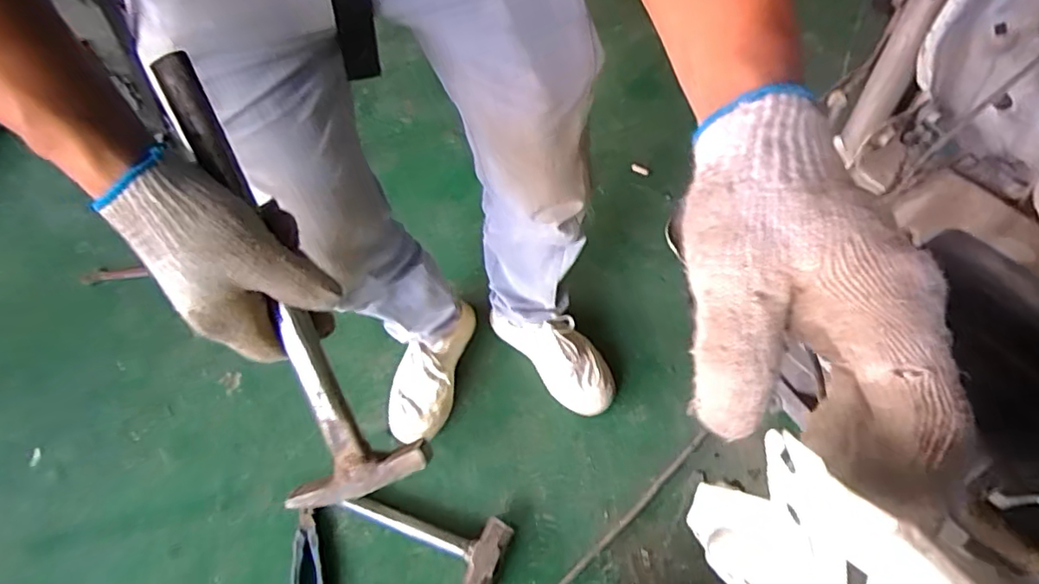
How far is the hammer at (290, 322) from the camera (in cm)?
37.1
